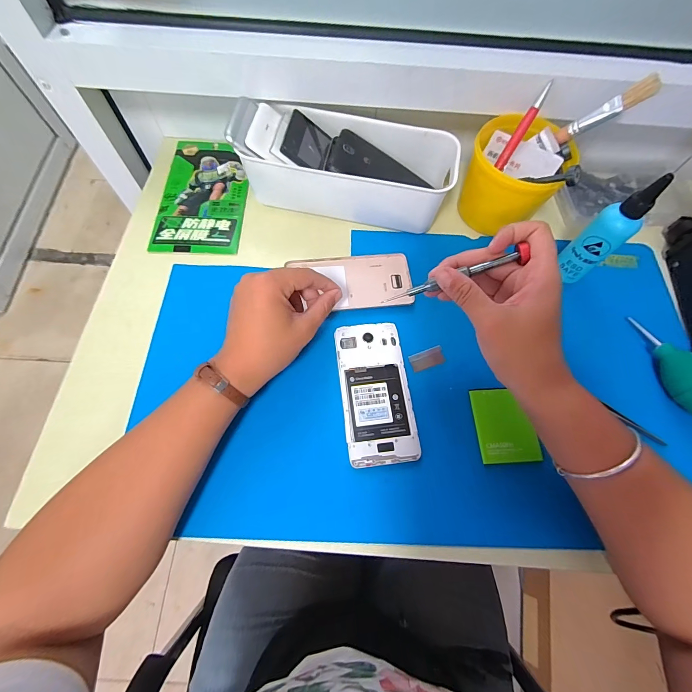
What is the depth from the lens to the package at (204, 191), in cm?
43.2
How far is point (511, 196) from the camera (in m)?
0.35
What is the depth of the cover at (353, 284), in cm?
38.9
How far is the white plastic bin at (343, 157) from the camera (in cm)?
40.3
